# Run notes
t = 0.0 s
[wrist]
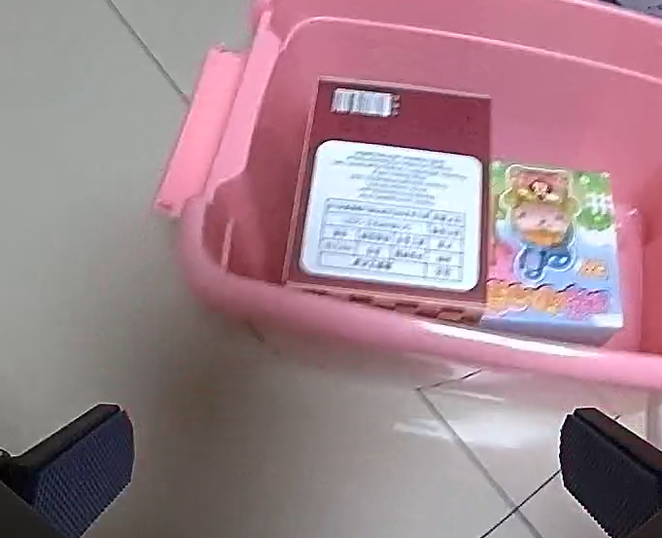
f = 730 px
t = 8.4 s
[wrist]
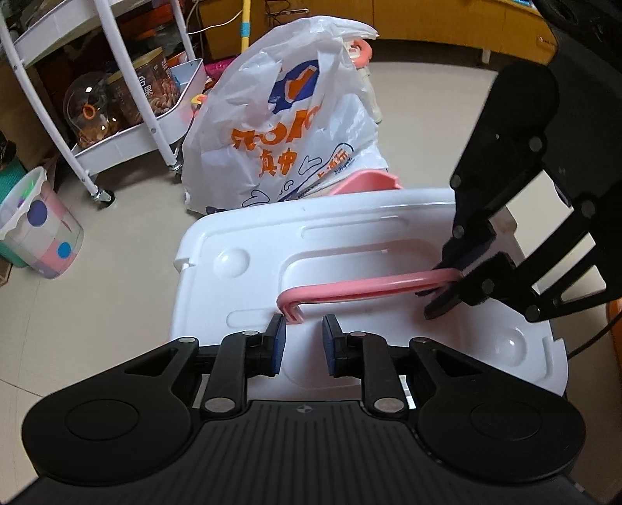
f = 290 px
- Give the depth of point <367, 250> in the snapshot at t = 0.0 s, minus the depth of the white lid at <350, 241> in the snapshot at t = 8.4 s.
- 10.7 centimetres
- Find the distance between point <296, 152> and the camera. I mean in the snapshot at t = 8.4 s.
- approx. 37.9 centimetres
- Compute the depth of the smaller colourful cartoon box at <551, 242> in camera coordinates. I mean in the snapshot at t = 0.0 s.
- approx. 37.2 centimetres
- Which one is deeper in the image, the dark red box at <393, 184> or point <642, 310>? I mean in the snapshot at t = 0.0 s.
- point <642, 310>
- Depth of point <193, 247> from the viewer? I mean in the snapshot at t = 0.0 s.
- approx. 28.2 centimetres
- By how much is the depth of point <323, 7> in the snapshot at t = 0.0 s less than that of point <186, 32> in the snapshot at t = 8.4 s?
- 23.2 centimetres
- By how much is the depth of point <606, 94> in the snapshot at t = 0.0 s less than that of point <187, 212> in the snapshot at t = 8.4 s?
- 12.5 centimetres
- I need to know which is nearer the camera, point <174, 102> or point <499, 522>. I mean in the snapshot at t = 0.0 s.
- point <499, 522>
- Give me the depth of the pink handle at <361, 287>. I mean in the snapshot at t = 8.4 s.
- approx. 14.2 centimetres
